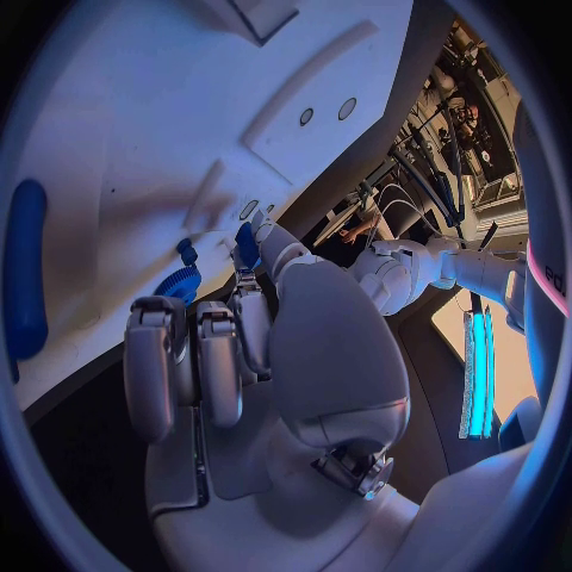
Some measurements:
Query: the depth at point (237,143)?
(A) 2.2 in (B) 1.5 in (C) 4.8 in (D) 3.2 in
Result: D
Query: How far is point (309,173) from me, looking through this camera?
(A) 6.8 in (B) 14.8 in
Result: A
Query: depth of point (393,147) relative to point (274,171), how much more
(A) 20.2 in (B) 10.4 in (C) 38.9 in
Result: B
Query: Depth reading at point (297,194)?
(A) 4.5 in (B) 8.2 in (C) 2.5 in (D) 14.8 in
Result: B
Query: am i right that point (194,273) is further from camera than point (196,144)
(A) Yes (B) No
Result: A
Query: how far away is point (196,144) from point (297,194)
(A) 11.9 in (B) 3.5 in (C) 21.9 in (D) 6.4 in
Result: D
